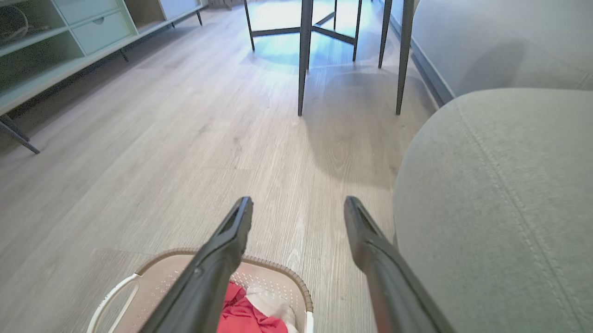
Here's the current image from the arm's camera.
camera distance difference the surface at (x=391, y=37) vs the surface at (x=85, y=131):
47 centimetres
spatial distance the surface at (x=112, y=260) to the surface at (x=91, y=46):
134 centimetres
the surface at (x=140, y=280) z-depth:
36 centimetres
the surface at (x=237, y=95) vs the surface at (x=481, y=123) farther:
the surface at (x=237, y=95)
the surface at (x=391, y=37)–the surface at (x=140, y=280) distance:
177 centimetres
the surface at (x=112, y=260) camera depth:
55 centimetres
